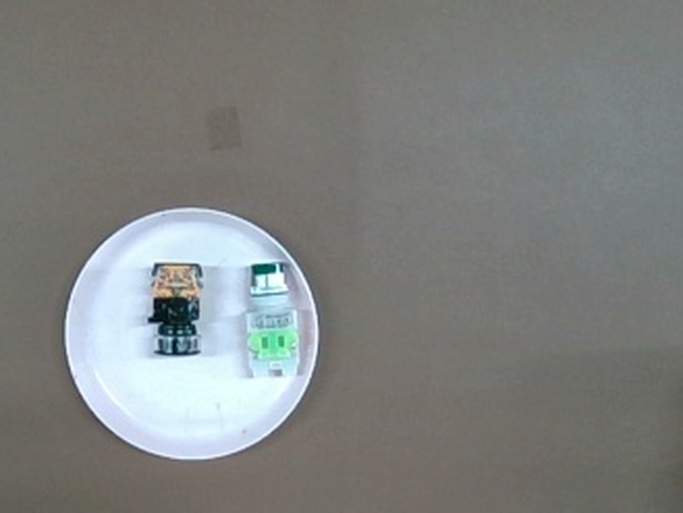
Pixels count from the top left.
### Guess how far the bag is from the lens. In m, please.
I can't spot any bag.

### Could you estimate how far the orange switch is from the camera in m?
Around 0.568 m

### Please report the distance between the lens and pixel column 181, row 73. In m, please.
Around 0.591 m

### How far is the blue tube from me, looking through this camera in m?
This photo doesn't show any blue tube.

